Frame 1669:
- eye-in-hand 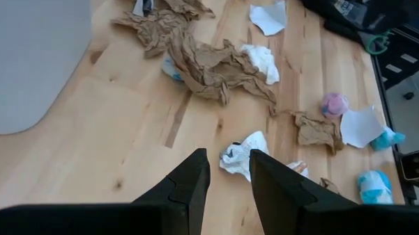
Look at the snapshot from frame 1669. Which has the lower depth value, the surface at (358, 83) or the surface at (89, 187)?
the surface at (89, 187)
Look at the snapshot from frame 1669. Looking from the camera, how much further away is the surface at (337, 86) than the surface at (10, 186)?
approx. 9.2 inches
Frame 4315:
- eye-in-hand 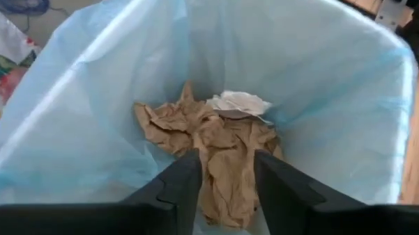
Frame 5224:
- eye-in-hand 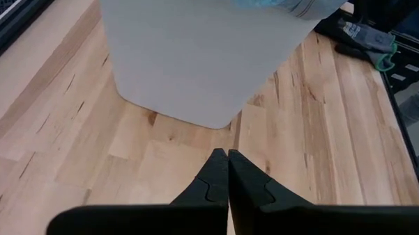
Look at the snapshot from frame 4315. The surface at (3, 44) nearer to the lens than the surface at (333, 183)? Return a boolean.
false
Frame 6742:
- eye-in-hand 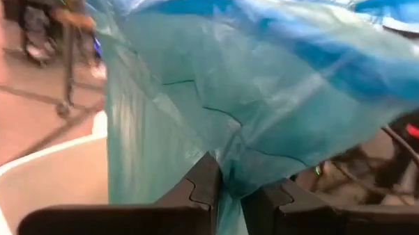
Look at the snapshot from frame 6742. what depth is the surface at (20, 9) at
approx. 126.5 inches
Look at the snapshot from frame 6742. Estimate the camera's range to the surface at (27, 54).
approx. 131.0 inches
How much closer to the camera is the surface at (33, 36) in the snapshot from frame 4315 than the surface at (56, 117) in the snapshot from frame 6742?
33.7 inches
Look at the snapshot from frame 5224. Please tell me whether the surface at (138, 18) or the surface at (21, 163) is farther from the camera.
the surface at (21, 163)
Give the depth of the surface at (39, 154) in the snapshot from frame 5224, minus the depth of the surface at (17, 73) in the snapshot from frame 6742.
-106.2 inches
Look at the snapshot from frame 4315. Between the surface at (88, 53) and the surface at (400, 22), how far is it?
approx. 27.8 inches
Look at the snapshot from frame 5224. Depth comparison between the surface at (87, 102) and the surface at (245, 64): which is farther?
the surface at (87, 102)
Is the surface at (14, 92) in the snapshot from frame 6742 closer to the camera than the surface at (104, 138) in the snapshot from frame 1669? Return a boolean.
false
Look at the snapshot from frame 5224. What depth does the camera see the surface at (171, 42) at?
approx. 8.6 inches
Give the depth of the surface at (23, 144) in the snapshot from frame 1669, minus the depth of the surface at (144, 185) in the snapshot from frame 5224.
-2.2 inches
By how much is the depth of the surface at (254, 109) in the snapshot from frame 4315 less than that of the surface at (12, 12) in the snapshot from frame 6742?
117.7 inches
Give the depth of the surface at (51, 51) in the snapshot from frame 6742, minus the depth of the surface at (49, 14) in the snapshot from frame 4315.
82.7 inches
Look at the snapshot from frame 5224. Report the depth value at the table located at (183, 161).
approx. 12.2 inches
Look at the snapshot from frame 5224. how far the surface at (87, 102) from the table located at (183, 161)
approx. 6.2 inches
